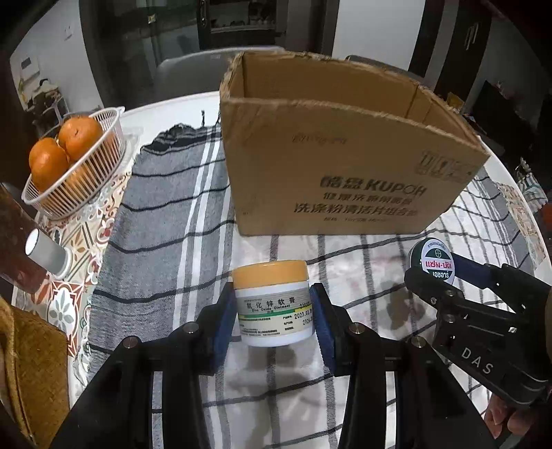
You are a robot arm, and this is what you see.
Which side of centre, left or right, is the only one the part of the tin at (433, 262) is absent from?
left
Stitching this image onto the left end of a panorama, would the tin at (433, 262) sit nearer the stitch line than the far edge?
yes
